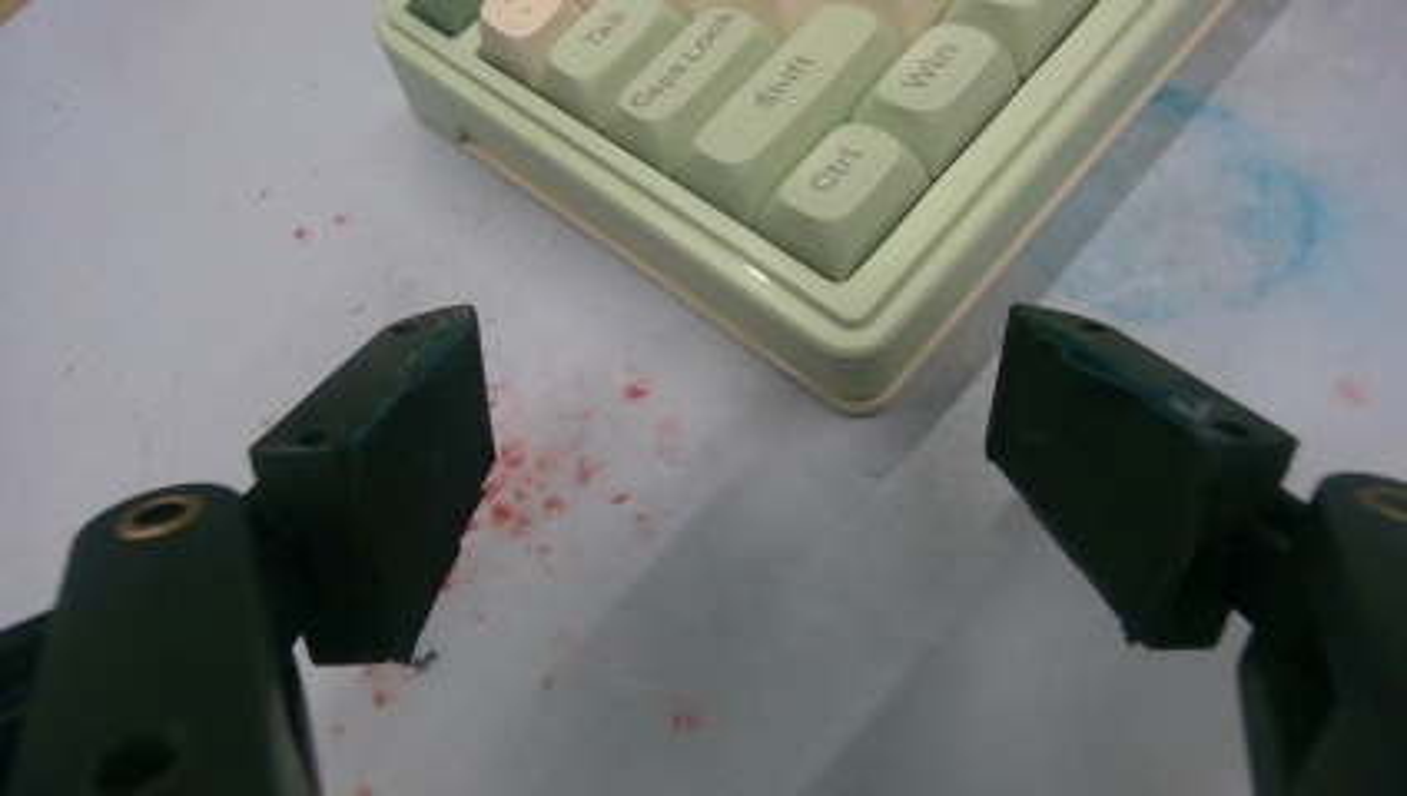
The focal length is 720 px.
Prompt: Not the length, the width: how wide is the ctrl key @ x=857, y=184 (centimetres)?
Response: 2.2 cm

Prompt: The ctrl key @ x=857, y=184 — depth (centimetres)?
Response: 10.7 cm

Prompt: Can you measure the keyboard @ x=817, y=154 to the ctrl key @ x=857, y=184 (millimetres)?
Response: 9 mm

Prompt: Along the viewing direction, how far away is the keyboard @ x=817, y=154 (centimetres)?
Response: 11.2 cm

